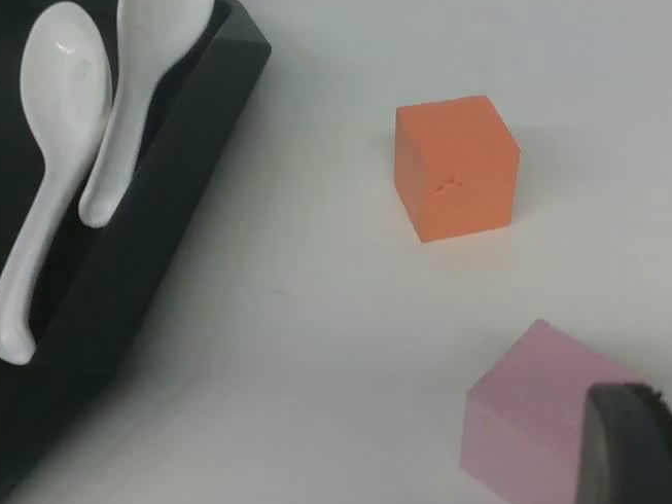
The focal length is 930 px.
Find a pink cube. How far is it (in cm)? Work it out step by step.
Position in the image: (520, 456)
Opposite edges: (501, 496), (587, 348)
Size in the image = sqrt((587 - 501)^2 + (496 - 348)^2) = 171 px
Actual size: about 4.5 cm
Depth = focal length * actual size / size in the image = 930 * 4.5 / 171 = 24.5 cm
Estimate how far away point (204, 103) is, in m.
0.34
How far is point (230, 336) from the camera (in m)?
0.29
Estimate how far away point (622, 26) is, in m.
0.41
